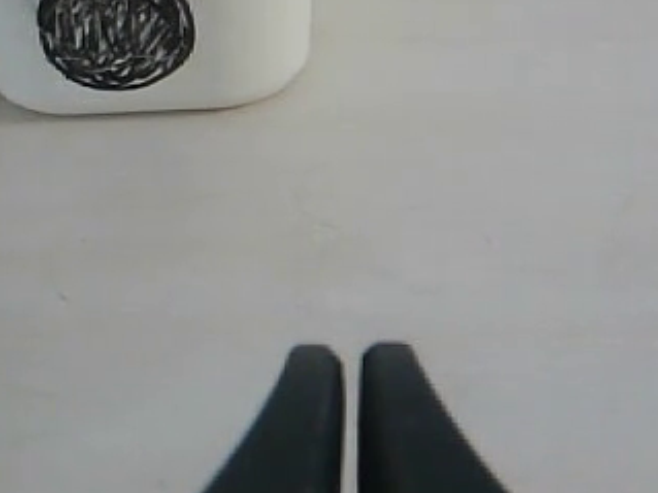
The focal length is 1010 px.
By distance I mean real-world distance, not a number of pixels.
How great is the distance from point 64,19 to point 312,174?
0.13 m

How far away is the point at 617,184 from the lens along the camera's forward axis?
432mm

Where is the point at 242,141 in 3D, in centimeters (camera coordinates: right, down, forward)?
(-4.0, -4.9, 46.7)

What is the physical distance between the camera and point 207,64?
0.46m

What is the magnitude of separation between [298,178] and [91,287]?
0.10 metres

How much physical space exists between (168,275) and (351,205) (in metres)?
0.08

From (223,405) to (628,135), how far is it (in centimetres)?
22.9

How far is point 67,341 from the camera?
14.84 inches

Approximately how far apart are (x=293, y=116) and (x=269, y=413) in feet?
1.28

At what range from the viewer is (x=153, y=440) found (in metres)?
0.34

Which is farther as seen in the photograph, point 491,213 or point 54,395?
point 491,213

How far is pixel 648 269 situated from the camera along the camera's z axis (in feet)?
1.29

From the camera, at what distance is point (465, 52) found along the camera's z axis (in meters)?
0.52

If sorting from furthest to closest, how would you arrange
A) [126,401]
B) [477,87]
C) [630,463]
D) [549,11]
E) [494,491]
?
[549,11] > [477,87] > [126,401] > [630,463] > [494,491]

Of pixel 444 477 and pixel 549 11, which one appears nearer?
pixel 444 477

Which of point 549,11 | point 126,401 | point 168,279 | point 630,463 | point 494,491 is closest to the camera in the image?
point 494,491

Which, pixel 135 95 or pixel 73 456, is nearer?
pixel 73 456

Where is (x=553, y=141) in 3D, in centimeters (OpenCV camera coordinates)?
(10.3, -4.8, 45.9)

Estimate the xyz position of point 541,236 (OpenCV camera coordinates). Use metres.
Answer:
(0.086, -0.004, 0.409)

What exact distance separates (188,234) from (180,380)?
7.8 cm

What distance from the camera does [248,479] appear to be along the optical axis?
8.8cm

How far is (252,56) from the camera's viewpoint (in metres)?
0.47

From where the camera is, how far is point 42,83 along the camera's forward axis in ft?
1.54
